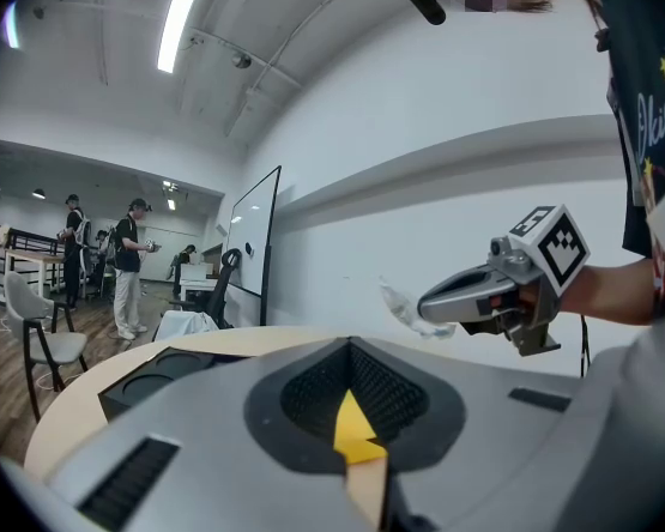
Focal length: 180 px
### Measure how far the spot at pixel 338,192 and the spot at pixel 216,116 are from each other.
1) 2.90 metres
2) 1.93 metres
1)

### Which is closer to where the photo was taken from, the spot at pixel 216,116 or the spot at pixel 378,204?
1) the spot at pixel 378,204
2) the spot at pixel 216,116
1)

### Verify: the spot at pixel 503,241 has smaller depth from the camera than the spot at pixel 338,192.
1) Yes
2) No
1)

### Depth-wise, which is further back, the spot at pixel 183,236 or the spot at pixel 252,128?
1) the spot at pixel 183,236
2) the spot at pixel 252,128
1)

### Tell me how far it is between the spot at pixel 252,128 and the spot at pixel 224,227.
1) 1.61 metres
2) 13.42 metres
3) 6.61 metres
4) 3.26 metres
1)

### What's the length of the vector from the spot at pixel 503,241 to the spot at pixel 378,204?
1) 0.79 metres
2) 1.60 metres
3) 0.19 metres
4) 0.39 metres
1)

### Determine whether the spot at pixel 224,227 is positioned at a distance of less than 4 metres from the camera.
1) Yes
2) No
1)

